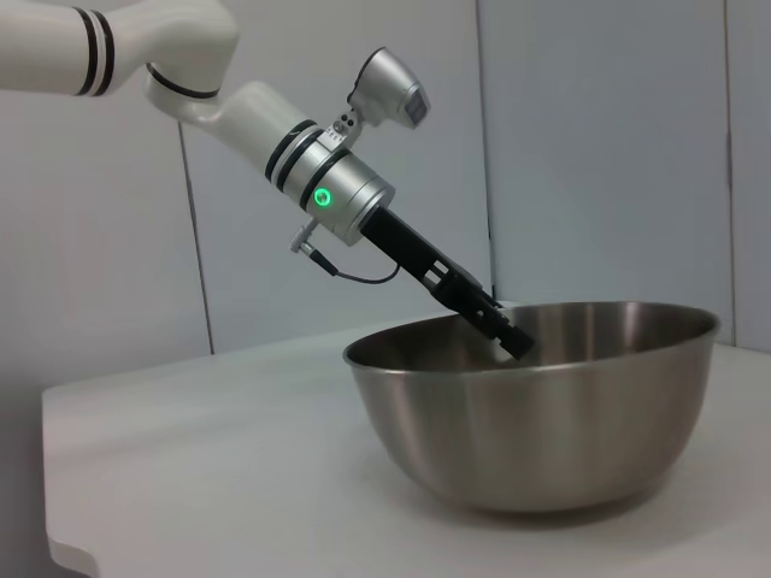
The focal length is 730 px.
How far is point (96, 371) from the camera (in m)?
0.81
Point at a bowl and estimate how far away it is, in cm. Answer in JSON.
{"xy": [542, 422], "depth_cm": 35.5}
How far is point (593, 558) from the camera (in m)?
0.37
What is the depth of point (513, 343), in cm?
50.0
